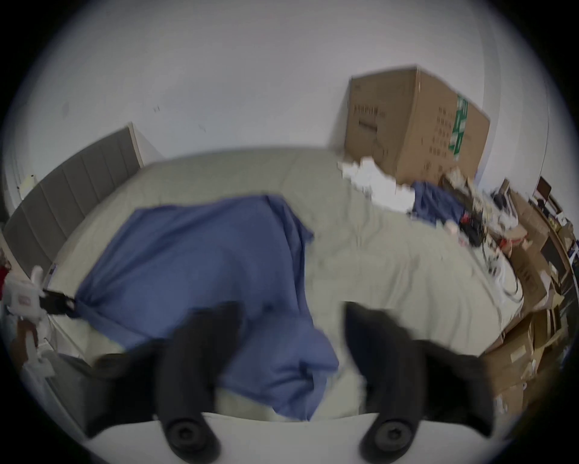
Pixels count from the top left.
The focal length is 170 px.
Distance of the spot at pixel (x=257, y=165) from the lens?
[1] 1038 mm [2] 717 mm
[2]
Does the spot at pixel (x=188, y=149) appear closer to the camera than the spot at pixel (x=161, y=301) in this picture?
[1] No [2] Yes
[1]
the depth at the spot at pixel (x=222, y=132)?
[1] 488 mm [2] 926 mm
[2]
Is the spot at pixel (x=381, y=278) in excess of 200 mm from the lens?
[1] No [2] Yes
[2]
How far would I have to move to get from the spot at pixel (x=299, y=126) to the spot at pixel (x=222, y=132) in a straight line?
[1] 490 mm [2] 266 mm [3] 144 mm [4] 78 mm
[1]
